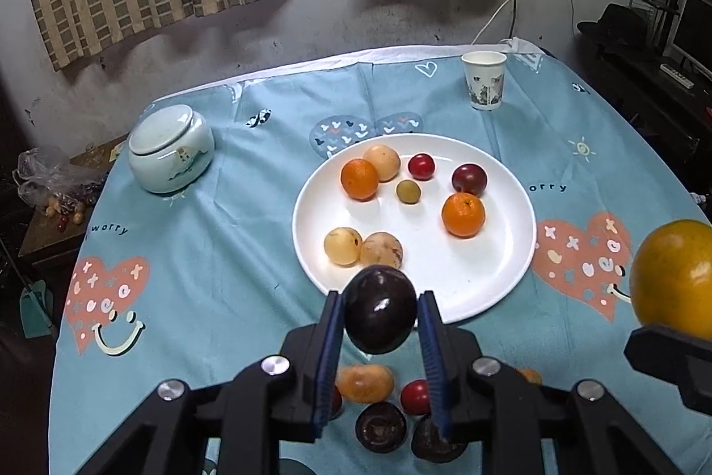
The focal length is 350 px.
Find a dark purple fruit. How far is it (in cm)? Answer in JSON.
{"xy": [379, 314], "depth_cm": 11.5}
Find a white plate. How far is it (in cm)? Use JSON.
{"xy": [493, 271], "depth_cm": 33.2}
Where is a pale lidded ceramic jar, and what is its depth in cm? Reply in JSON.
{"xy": [171, 149], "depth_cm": 39.5}
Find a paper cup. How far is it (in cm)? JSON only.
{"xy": [484, 79], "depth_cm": 48.5}
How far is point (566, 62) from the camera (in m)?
1.22
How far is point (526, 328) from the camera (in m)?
0.30
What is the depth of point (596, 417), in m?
0.05
